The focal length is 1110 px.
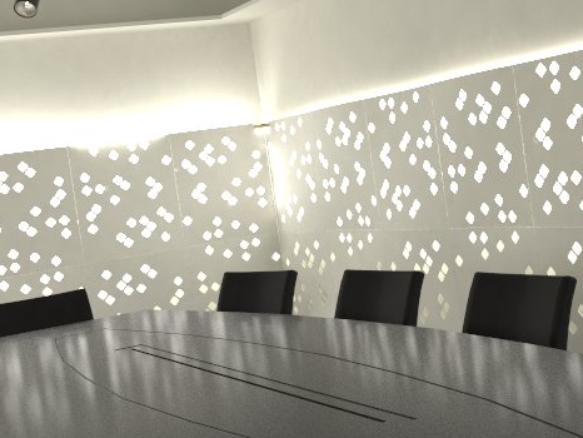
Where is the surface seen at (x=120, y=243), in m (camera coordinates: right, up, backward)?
(-0.95, -0.14, -6.14)

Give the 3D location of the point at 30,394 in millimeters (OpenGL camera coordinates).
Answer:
(-664, -447, -2816)

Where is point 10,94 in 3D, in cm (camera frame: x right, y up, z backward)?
(-154, 68, -605)

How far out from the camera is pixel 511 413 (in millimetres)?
1958

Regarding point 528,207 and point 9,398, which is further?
point 528,207

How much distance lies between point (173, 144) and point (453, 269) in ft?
6.63

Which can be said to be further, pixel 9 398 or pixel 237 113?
pixel 237 113

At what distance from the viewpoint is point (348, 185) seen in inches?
227

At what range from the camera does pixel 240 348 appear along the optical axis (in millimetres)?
3085

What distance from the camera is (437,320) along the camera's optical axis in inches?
205

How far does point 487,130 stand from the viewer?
4.62 meters

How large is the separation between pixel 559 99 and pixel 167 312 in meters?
1.69

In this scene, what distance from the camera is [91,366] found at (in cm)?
314

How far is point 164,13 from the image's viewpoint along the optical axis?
21.2 ft

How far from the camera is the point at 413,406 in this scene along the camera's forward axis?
83.3 inches

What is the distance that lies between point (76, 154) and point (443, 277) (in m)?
2.16

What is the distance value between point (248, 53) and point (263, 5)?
2.14 feet

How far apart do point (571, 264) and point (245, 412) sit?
2322 mm

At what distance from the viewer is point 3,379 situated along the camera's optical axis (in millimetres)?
3118

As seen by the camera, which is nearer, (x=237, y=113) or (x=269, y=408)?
(x=269, y=408)

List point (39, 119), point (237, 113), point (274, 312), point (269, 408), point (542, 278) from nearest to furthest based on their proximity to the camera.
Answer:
point (269, 408), point (542, 278), point (274, 312), point (39, 119), point (237, 113)

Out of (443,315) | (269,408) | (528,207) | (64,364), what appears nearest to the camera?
(269,408)

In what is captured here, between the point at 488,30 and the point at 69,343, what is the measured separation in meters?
2.18
